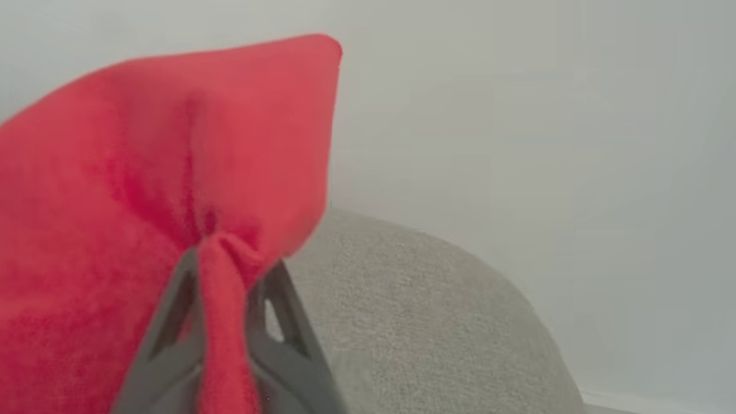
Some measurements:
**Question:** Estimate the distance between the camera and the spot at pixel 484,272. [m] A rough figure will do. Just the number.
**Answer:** 0.37

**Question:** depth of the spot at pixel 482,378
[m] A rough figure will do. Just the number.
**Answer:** 0.28

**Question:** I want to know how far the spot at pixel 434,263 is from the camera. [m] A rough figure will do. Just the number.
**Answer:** 0.35

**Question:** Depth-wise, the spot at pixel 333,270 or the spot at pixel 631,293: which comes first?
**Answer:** spot at pixel 333,270

